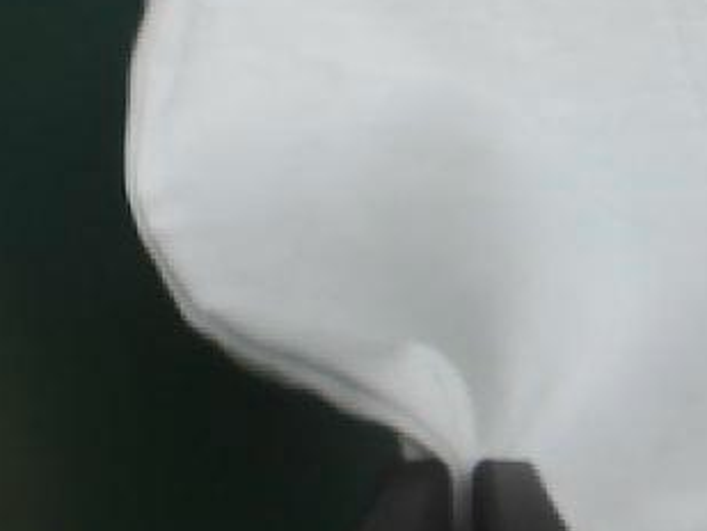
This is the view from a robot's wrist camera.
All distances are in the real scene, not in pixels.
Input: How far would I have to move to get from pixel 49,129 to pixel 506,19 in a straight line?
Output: Around 10.1 centimeters.
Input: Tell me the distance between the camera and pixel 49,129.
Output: Maybe 25.1 centimeters.
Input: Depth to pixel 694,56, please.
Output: The depth is 24.1 centimeters.
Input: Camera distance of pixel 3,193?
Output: Approximately 25.2 centimeters.
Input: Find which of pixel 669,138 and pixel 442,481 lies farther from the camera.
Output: Pixel 669,138, by depth.
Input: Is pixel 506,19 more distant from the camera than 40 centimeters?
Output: no
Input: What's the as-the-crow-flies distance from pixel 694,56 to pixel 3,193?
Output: 15.2 centimeters or so.
